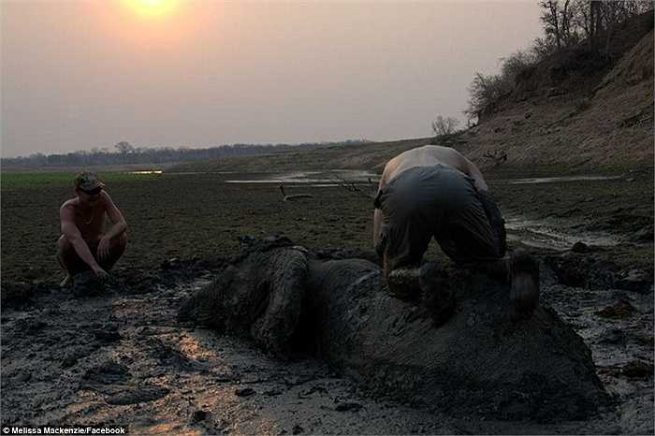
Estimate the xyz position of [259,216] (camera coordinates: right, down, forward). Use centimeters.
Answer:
(-171, -4, 1620)

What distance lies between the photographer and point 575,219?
12.0m

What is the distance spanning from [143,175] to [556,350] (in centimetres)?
6154

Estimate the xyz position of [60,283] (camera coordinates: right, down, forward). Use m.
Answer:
(-3.34, 0.81, 8.02)

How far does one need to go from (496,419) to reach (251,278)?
279 centimetres

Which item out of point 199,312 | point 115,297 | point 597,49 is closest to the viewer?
point 199,312

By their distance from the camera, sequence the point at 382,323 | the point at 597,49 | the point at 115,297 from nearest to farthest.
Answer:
the point at 382,323, the point at 115,297, the point at 597,49

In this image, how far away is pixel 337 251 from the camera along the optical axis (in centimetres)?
577

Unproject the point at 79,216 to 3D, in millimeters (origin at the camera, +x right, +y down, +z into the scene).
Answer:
(-3034, -17, 7828)

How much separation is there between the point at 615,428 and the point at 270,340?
8.18 feet

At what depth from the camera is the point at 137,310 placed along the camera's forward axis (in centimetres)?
676

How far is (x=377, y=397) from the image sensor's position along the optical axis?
3.83 metres

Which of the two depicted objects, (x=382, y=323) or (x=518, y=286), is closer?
(x=518, y=286)

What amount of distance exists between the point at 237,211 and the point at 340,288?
43.5 ft

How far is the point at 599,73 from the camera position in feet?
120

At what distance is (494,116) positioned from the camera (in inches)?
1587

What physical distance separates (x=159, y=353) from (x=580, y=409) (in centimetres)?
325

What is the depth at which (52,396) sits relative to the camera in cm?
435

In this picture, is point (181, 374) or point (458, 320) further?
point (181, 374)

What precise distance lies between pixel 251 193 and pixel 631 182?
580 inches

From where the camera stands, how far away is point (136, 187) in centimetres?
3353

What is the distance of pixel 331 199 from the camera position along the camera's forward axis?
2038cm

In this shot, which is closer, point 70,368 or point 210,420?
point 210,420
